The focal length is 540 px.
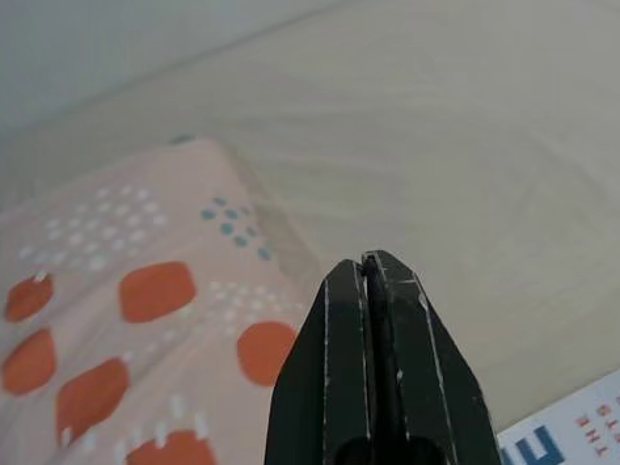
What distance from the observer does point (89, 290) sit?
1.450 feet

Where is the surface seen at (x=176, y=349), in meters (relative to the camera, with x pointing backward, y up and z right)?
(-0.386, -0.083, -0.095)

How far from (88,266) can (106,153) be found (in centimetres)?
36.1

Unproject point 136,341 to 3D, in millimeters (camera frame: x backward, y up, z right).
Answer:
(-396, -79, -125)

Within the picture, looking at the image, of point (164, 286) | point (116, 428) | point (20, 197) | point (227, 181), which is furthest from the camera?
point (20, 197)

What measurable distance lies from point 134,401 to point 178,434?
0.041 metres

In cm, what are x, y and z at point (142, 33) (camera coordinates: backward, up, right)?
(-82.1, 30.3, -25.6)

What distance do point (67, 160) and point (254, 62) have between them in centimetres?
31.3

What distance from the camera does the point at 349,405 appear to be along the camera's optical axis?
0.227 ft

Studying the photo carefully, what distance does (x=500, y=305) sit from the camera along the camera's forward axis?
1.574ft

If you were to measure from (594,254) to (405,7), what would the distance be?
535 millimetres

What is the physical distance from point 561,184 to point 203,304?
15.11 inches

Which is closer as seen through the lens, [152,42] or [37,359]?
[37,359]

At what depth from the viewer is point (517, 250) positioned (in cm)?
51.3

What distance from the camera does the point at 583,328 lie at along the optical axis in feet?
1.466

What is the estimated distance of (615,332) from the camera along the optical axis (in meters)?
0.438

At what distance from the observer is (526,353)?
444mm

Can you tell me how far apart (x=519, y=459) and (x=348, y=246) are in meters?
0.263

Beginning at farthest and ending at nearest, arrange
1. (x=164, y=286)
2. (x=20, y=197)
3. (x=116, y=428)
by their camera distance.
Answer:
1. (x=20, y=197)
2. (x=164, y=286)
3. (x=116, y=428)

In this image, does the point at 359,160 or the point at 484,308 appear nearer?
the point at 484,308

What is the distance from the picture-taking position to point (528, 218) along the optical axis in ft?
1.754

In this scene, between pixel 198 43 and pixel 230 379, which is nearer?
pixel 230 379

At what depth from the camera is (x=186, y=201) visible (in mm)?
521
